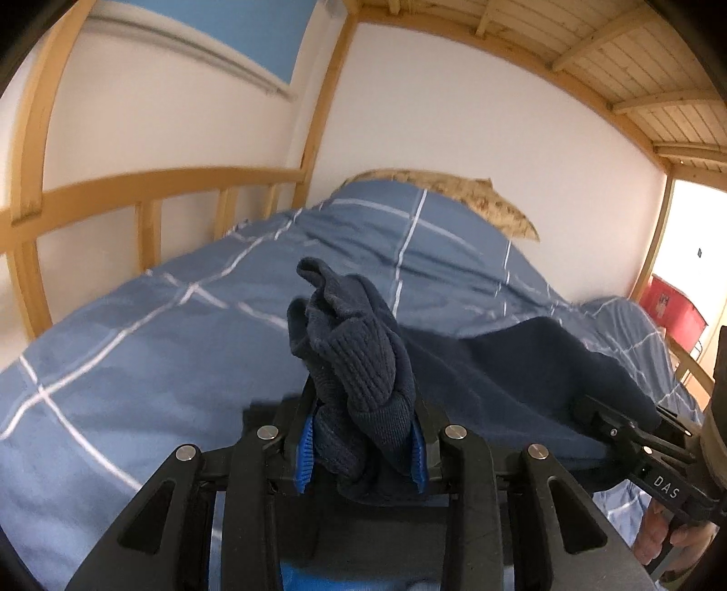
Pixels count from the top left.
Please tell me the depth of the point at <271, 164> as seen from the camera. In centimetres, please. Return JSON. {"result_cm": 94.8}
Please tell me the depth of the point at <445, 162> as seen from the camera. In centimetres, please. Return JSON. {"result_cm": 101.3}
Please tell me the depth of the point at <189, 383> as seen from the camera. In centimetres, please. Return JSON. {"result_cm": 25.3}
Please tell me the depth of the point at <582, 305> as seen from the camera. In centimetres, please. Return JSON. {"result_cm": 105.7}
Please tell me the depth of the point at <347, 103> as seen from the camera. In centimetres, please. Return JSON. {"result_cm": 96.8}
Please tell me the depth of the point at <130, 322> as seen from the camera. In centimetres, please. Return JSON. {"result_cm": 27.7}
